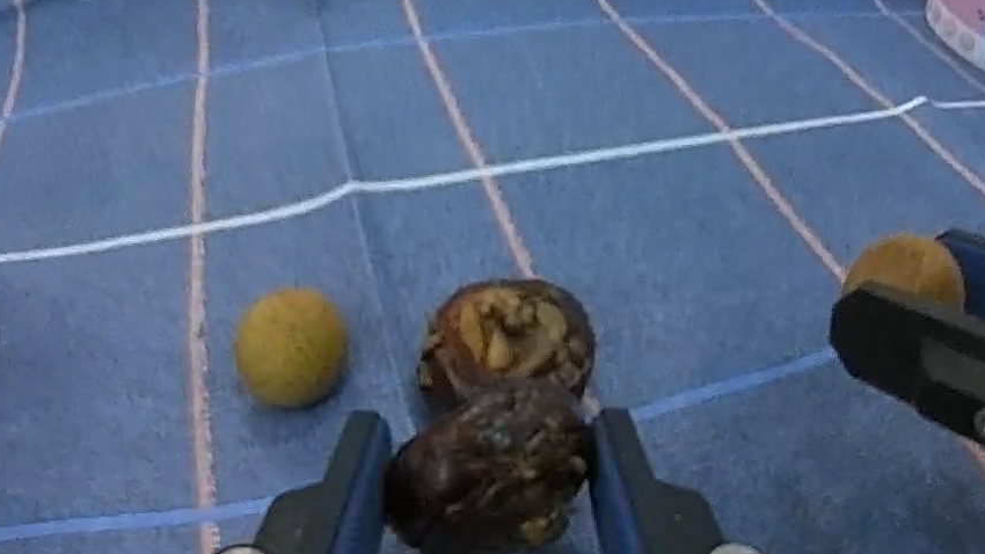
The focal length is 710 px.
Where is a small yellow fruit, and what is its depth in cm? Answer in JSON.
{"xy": [291, 340], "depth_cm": 14.8}
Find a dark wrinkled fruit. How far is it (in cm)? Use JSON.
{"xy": [491, 475], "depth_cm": 10.2}
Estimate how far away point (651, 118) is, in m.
0.24
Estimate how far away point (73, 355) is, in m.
0.16
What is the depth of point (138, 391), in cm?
15.5
